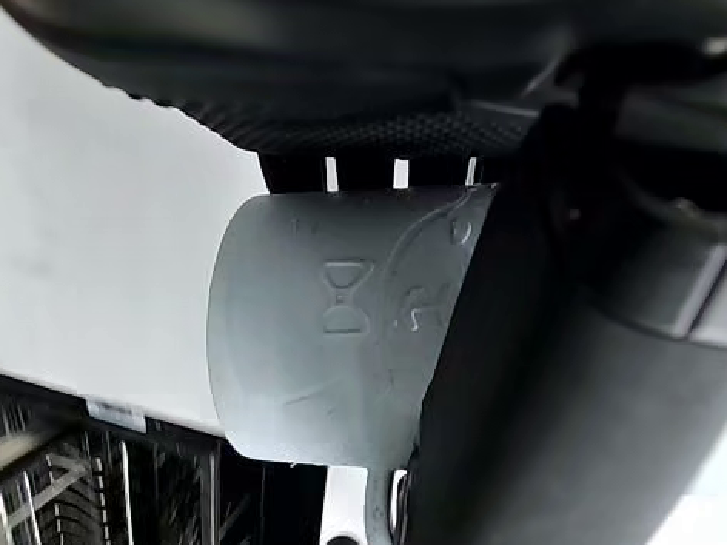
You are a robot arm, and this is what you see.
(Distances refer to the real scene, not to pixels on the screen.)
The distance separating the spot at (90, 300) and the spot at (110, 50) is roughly 394 millimeters.
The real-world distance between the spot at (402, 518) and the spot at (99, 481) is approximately 493 millimeters.
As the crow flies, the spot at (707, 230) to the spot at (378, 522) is 83 millimeters.
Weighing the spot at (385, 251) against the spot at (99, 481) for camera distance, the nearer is the spot at (385, 251).
